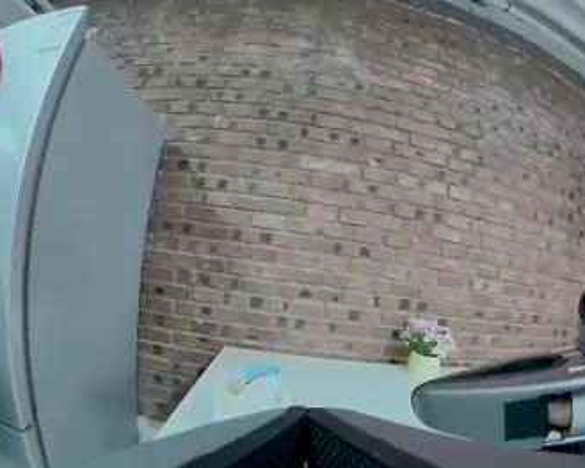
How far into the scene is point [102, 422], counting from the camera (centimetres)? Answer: 56.7 centimetres.
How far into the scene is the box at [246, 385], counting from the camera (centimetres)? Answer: 39.0 centimetres.
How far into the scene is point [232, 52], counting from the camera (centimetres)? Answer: 100.4 centimetres.
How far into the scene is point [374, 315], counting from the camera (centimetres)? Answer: 91.4 centimetres.
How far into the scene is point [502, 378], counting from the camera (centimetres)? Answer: 10.1 centimetres.
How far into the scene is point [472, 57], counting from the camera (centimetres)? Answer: 105.3 centimetres.
